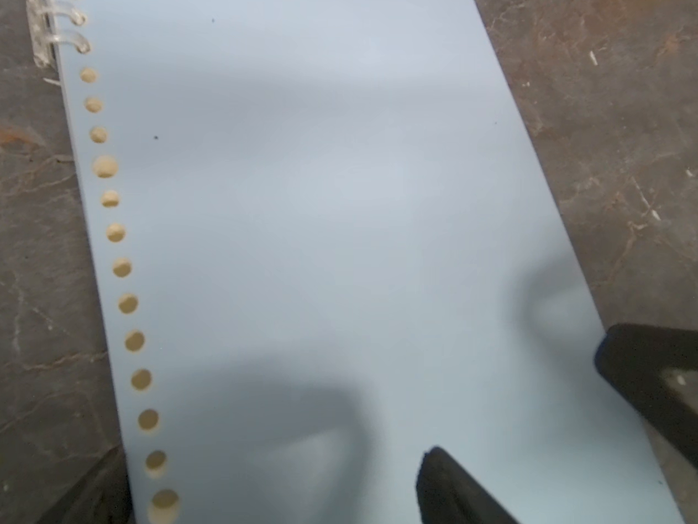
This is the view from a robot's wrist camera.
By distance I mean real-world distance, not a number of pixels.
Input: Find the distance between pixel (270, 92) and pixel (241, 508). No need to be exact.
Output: 0.12m.
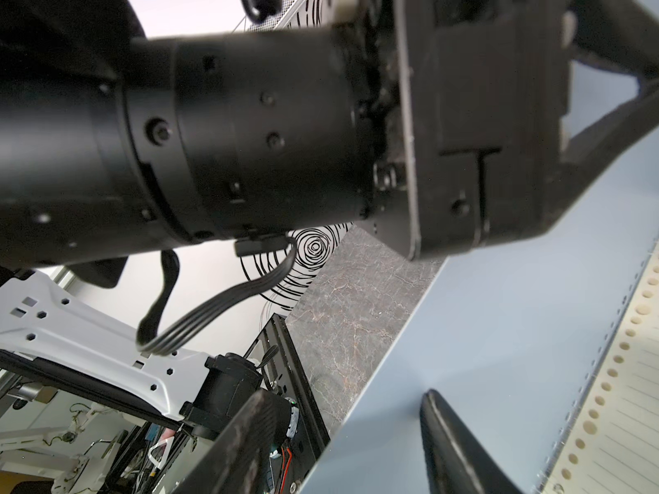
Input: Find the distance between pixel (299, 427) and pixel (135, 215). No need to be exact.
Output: 0.38m.
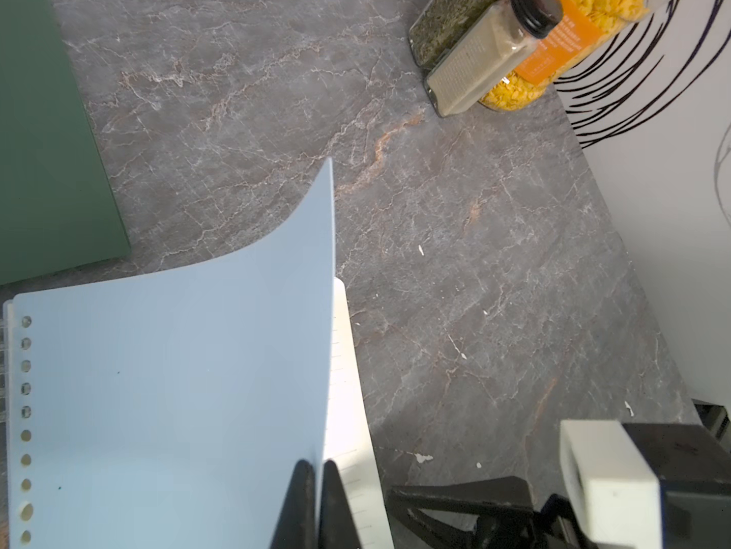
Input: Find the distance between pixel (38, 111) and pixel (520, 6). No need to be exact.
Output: 0.33m.
